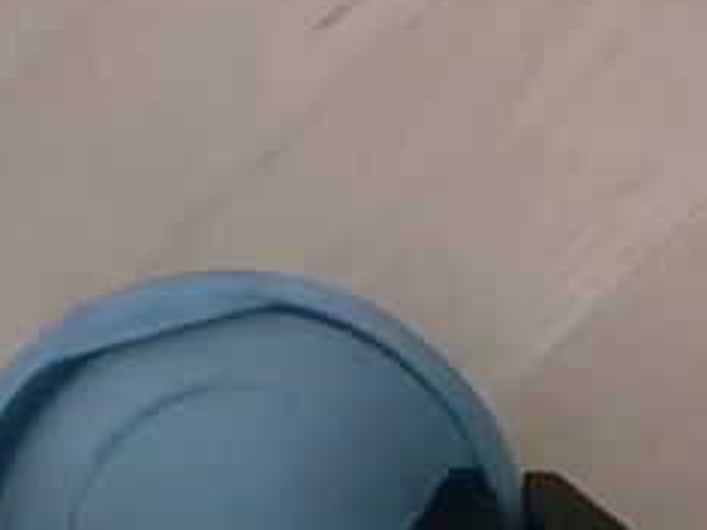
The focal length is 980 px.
[request] Distance of the surface at column 636, row 374 relative to the surface at column 353, row 137, in centimetres?
[reply] Estimated: 4.9 cm.
[request] does the camera sit more than 6.1 cm from the surface at column 239, row 19
Reply YES or NO.
[reply] YES
[request] How far away from the viewer does the surface at column 353, row 137 sit, in centimetres?
[reply] About 13.3 cm from the camera.
[request] how far between the surface at column 666, row 438 and the surface at column 302, row 206
[centimetres]
[reply] Straight line: 5.7 cm.
